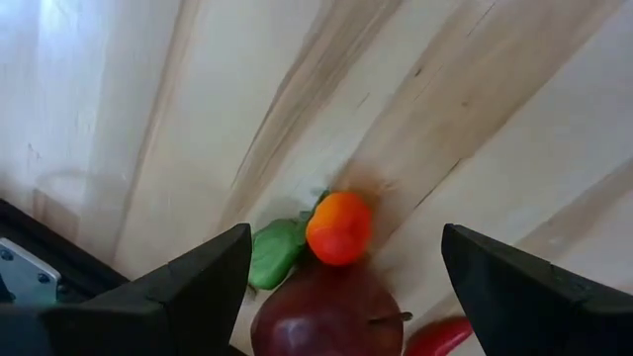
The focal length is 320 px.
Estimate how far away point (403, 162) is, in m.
0.146
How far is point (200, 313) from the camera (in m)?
0.071
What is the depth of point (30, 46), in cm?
17.2
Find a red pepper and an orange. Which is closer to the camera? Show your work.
Red pepper: at (438, 337), depth ≈ 17.7 cm
Orange: at (339, 225), depth ≈ 13.9 cm
Comparison: 13.9 < 17.7
Answer: orange
